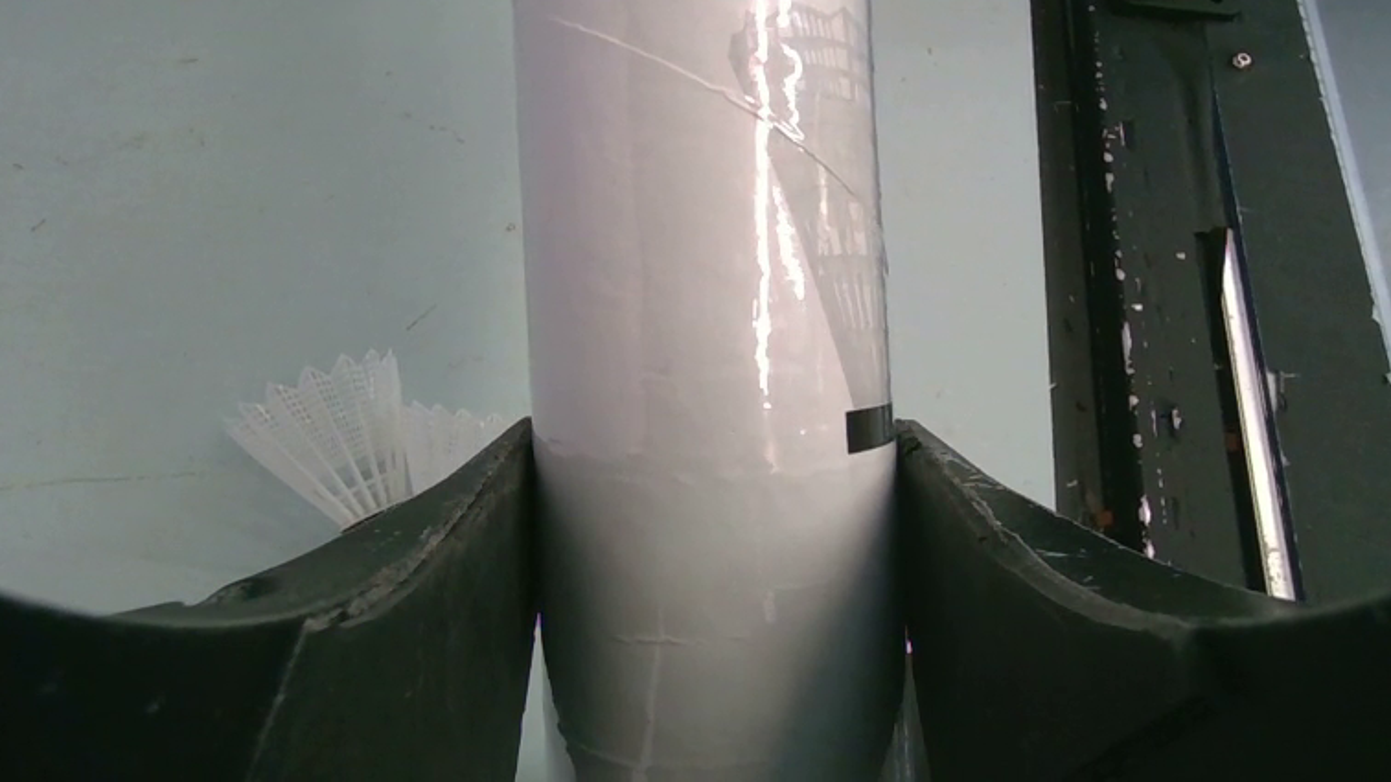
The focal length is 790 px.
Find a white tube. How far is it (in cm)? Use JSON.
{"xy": [714, 449], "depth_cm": 10.5}
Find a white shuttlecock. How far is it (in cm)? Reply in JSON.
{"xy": [319, 433], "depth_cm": 27.9}
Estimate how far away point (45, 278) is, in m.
0.34
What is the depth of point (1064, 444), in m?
0.34
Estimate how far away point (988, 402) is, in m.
0.34
